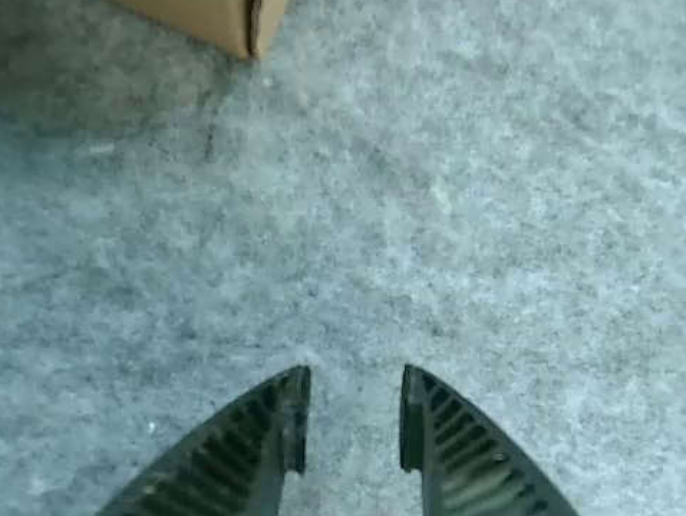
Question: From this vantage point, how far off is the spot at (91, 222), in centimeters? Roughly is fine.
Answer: 13 cm

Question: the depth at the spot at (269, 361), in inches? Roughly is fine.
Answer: 5 in

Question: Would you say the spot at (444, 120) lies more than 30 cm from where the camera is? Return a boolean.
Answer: False

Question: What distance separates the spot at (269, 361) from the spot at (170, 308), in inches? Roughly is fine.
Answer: 1 in

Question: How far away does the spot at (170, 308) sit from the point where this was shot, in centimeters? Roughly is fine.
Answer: 13 cm

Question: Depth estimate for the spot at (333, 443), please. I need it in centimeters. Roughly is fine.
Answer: 13 cm

